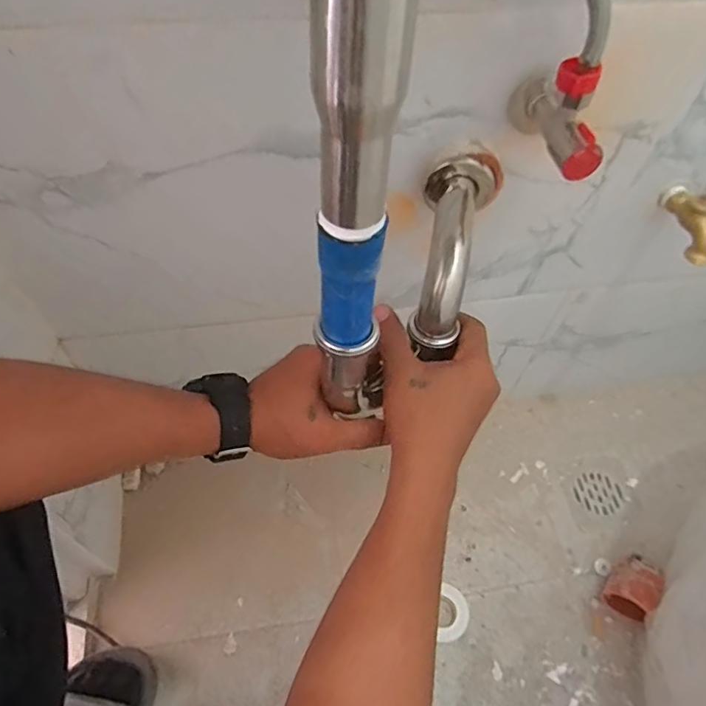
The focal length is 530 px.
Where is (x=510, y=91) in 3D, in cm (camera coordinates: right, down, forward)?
(12.1, -20.0, 41.6)

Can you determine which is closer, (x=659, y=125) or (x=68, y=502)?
(x=659, y=125)

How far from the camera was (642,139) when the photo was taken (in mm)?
472

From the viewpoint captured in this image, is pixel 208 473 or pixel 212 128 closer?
pixel 212 128

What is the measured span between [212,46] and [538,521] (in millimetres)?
677

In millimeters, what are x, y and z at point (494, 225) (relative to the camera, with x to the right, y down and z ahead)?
(139, -125, 527)

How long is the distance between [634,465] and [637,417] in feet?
0.276

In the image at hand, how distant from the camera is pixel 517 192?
0.500m

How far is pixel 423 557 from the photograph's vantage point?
1.156ft

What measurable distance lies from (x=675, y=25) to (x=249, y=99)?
0.311 meters

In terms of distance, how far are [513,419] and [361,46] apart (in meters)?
0.701

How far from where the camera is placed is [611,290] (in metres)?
0.652

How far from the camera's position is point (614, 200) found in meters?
0.524

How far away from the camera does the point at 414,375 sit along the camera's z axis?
389 mm

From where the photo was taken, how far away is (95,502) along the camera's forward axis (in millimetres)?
598

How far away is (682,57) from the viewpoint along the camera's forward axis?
0.416m

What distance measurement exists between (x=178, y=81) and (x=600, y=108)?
1.070 feet

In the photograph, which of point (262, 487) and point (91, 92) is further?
point (262, 487)

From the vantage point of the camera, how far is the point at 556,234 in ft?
1.824

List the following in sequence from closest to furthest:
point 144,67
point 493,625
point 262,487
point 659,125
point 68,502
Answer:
1. point 144,67
2. point 659,125
3. point 68,502
4. point 493,625
5. point 262,487

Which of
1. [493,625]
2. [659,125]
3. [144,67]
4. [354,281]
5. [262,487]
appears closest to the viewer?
[354,281]

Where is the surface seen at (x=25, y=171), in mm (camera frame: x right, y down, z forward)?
(-250, -138, 404)

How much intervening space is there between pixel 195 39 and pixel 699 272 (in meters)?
0.607
